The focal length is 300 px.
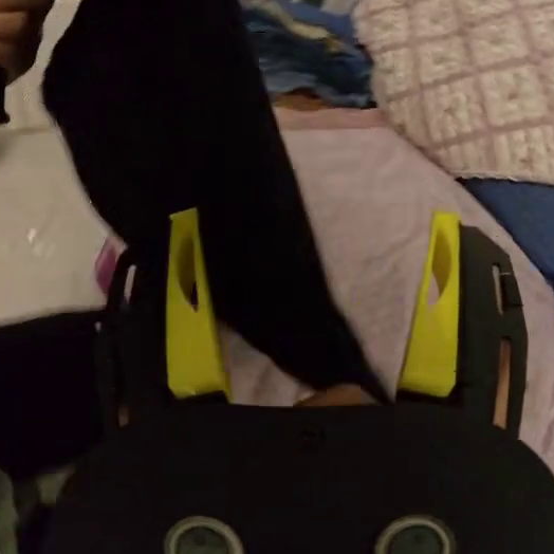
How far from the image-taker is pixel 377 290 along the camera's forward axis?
58.7 centimetres

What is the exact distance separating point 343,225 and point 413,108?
25.41 inches

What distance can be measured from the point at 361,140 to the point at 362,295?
601 millimetres

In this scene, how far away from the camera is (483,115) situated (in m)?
0.697

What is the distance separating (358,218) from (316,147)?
11.45 inches

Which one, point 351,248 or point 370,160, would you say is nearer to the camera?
point 351,248

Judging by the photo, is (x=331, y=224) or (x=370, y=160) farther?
(x=370, y=160)

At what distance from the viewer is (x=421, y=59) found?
0.822 meters

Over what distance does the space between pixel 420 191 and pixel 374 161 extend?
174 mm

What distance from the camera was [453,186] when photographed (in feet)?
2.747

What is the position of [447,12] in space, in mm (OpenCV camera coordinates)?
(629, -1000, 705)

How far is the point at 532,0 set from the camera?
1.497 feet

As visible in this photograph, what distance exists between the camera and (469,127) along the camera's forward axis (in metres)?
0.745

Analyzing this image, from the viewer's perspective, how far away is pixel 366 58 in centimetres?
87.4

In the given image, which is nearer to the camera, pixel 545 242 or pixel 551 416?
pixel 551 416

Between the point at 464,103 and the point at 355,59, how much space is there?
428 mm

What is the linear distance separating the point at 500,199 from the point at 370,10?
1.044m

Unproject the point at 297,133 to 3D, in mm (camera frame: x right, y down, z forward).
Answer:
(54, -438, 846)

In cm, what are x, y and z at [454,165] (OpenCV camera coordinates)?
(60.3, -36.7, 84.6)

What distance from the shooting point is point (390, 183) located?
79.2cm

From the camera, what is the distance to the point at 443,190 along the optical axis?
2.692ft
